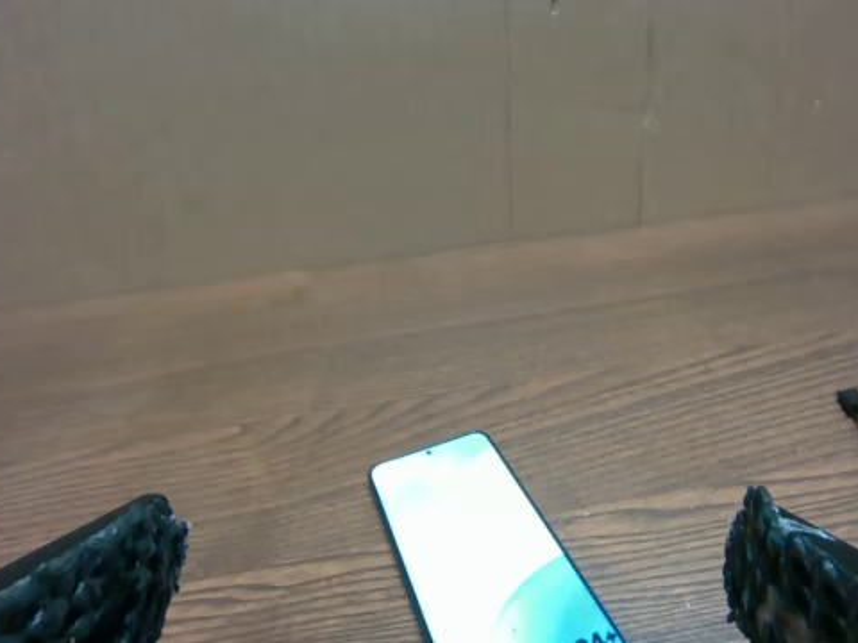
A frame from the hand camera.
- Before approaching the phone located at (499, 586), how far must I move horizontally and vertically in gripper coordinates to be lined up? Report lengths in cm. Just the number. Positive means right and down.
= [1.7, 15.3]
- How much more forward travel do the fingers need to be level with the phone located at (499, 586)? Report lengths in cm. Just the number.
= 11.4
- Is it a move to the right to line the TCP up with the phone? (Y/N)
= Y
